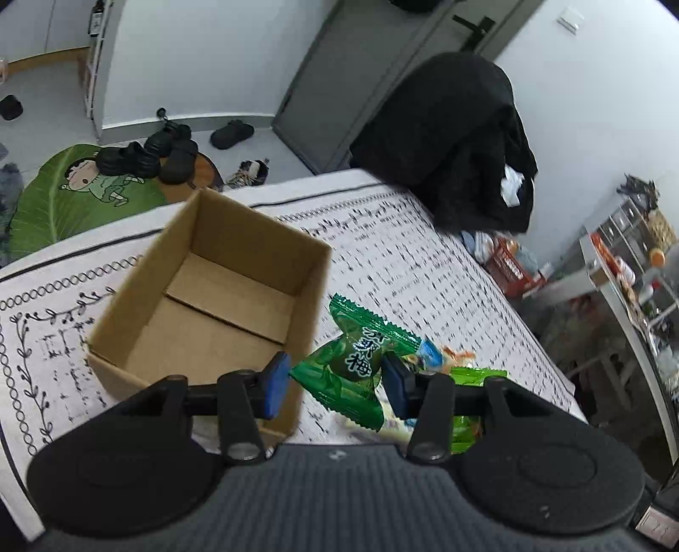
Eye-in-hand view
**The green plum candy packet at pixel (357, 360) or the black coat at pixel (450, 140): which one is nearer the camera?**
the green plum candy packet

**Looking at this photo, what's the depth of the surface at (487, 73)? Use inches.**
18.8 inches

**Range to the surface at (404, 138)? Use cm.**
56.9 centimeters

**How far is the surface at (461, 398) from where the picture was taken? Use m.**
0.094 meters

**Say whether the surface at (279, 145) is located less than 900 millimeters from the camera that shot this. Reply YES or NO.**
NO

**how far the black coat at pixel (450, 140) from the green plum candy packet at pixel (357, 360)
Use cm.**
52.7 centimeters

